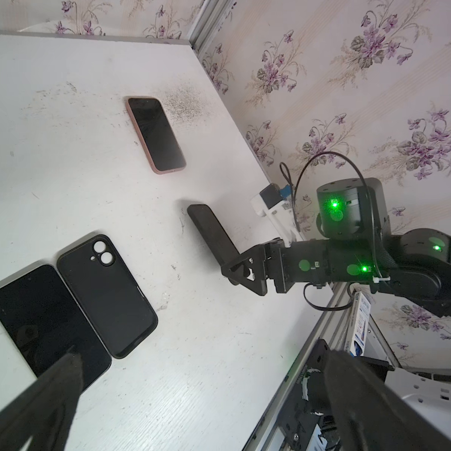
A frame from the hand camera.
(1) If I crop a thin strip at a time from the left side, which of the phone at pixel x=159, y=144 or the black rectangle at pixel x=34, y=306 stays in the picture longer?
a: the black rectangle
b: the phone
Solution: b
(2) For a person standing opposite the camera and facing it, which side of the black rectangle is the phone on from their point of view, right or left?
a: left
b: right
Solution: a
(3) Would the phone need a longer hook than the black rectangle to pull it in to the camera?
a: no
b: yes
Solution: b
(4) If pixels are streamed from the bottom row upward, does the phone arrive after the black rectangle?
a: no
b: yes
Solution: b
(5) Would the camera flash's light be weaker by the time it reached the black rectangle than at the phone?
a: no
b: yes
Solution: a
